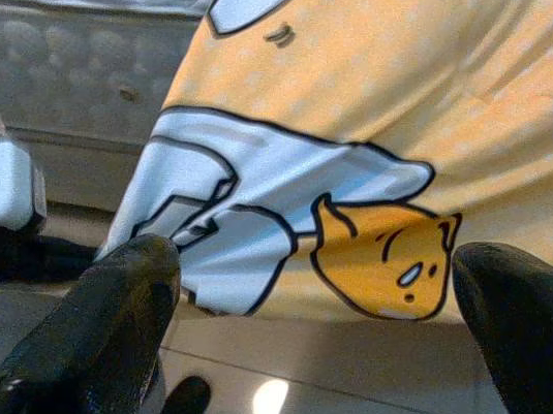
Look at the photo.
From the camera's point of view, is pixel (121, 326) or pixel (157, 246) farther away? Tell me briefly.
That's pixel (157, 246).
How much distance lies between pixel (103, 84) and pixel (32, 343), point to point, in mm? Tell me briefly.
I'd say 672 millimeters.
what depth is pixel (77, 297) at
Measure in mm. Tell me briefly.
Approximately 70 millimeters.
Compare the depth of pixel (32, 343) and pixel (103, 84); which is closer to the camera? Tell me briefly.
Pixel (32, 343) sits closer.
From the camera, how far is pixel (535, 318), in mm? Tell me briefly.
Depth: 71 millimeters.
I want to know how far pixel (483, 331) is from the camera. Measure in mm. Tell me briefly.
It's about 89 millimeters away.
